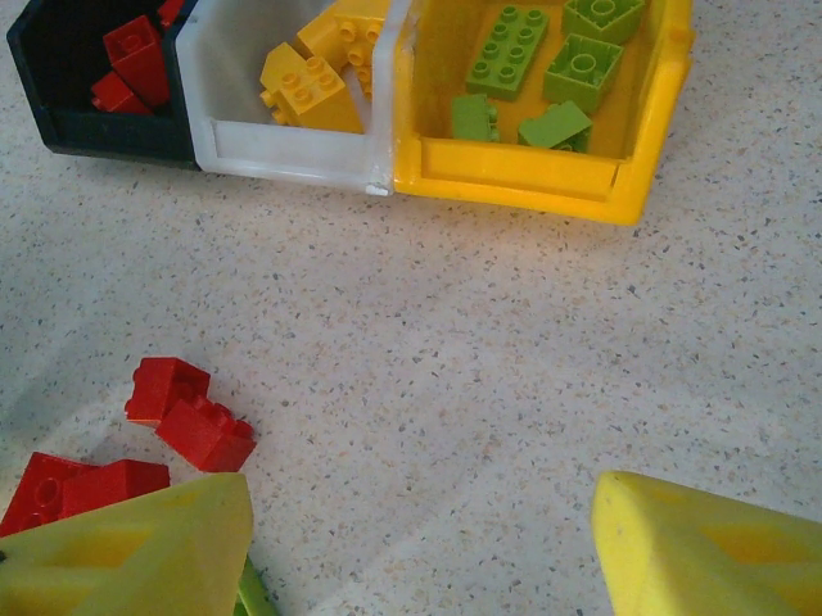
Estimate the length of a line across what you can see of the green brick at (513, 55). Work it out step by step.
Real span ≈ 3.1 cm
Edges: (485, 42), (531, 63)
Span in pixels = sqrt((531 - 485)^2 + (63 - 42)^2) = 51 px
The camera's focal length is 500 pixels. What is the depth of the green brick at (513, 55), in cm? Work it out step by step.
Depth = focal length * real span / span in pixels = 500 * 3.1 / 51 = 30.4 cm
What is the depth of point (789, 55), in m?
0.277
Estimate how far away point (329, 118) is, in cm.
28.6
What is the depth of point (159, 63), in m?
0.328
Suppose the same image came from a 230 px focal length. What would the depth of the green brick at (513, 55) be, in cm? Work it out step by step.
Depth = focal length * real span / span in pixels = 230 * 3.1 / 51 = 14.0 cm
